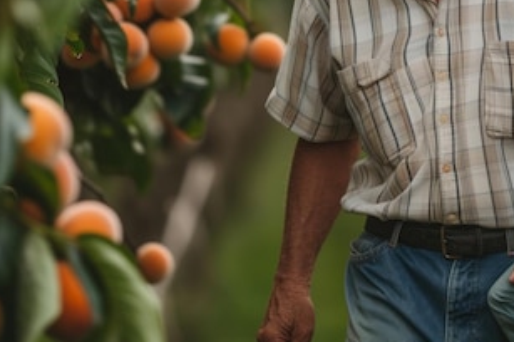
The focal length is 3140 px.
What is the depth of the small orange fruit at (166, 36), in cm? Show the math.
Edges: (147, 38), (193, 38)
Real size ~ 10.6 cm
Apparent size = 193 - 147 = 46 px
Depth = focal length * real size / apparent size = 3140 * 10.6 / 46 = 723.6 cm
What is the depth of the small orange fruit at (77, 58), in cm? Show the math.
Edges: (60, 53), (100, 60)
Real size ~ 9.0 cm
Apparent size = sqrt((100 - 60)**2 + (60 - 53)**2) = 41 px
Depth = focal length * real size / apparent size = 3140 * 9.0 / 41 = 689.3 cm
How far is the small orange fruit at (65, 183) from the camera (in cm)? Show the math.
Edges: (59, 151), (72, 203)
Real size ~ 6.5 cm
Apparent size = sqrt((72 - 59)**2 + (203 - 151)**2) = 54 px
Depth = focal length * real size / apparent size = 3140 * 6.5 / 54 = 378.0 cm
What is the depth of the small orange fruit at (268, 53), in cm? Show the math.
Edges: (247, 50), (285, 50)
Real size ~ 9.8 cm
Apparent size = 285 - 247 = 38 px
Depth = focal length * real size / apparent size = 3140 * 9.8 / 38 = 809.8 cm
